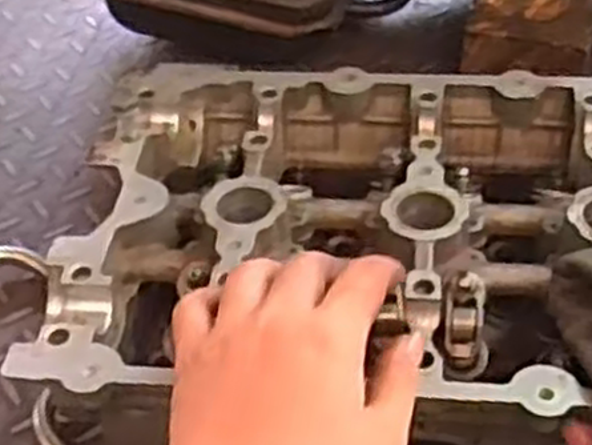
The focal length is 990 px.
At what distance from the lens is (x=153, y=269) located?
0.514m

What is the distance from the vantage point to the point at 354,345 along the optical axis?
0.377 m

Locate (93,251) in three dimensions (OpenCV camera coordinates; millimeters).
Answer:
(-99, 14, 489)

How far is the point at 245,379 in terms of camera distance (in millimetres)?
368

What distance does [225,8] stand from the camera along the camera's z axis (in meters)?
0.751

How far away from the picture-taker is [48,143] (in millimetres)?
738

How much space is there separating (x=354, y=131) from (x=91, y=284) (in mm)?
188

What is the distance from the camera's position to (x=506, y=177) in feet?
1.948

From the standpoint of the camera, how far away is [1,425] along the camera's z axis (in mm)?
568

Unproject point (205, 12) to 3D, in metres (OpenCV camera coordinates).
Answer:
(-0.068, -0.158, 0.755)

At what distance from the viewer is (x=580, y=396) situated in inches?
16.13

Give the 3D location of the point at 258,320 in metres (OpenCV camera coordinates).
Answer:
(-0.014, 0.038, 0.384)

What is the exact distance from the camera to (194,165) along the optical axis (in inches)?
22.57
